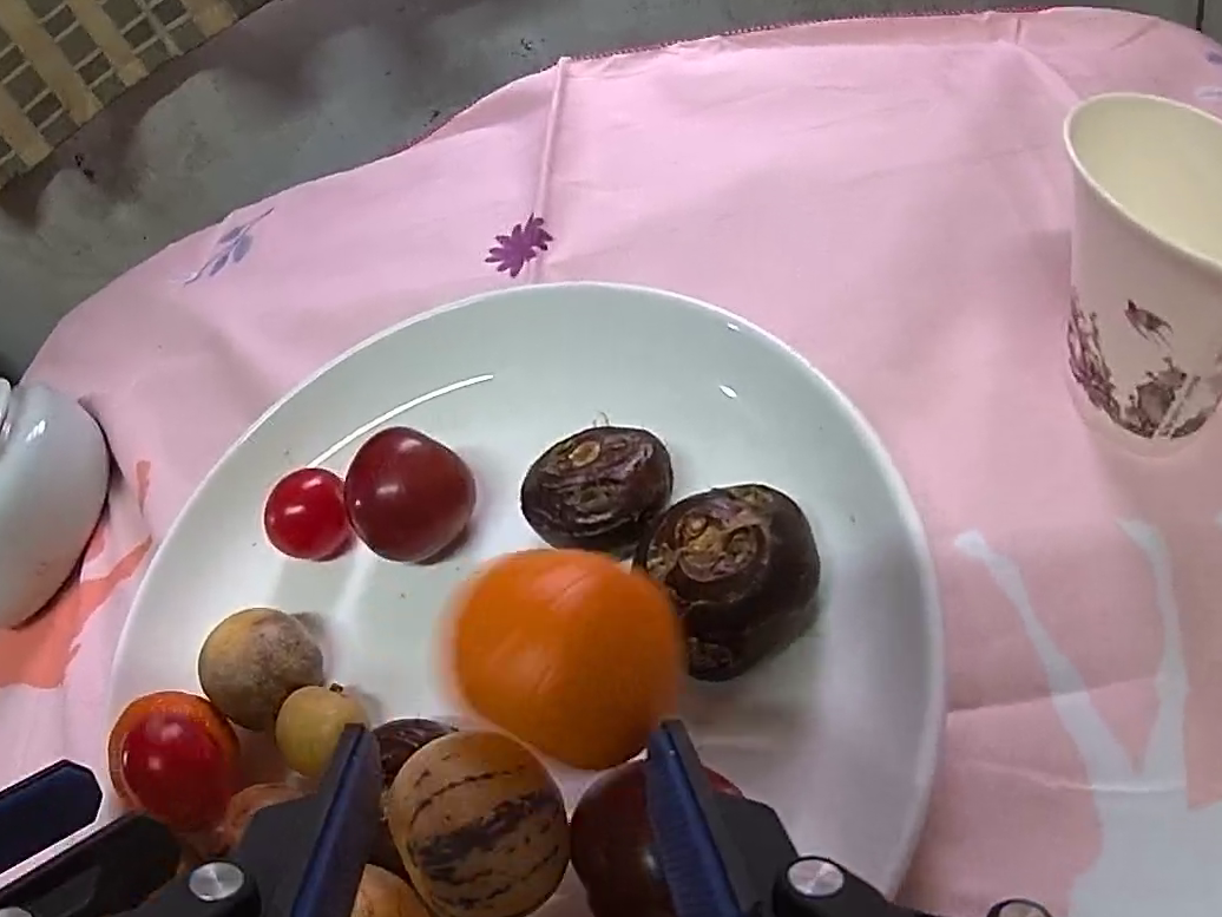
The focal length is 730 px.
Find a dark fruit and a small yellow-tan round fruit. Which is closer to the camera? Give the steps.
Dark fruit: at (738, 562), depth ≈ 16.1 cm
Small yellow-tan round fruit: at (261, 653), depth ≈ 20.8 cm
Comparison: 16.1 < 20.8
Closer: dark fruit
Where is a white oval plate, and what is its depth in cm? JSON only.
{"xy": [830, 733], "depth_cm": 15.5}
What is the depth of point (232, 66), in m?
0.692
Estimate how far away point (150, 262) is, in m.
0.459
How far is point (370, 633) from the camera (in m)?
0.229
